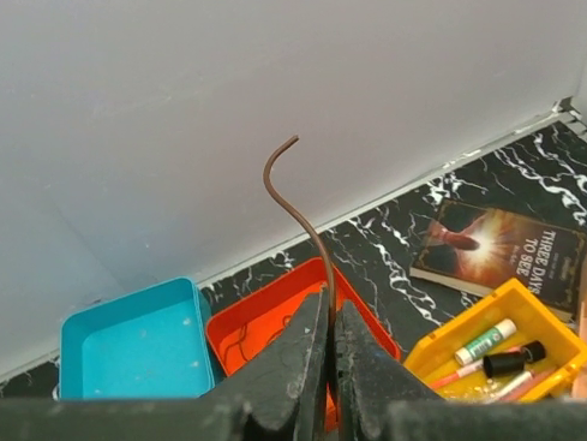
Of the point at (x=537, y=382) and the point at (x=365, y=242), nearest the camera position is the point at (x=537, y=382).
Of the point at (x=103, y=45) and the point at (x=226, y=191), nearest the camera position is the point at (x=103, y=45).
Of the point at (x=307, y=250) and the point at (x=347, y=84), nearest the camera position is the point at (x=347, y=84).
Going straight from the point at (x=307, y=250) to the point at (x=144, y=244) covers 22.8 cm.
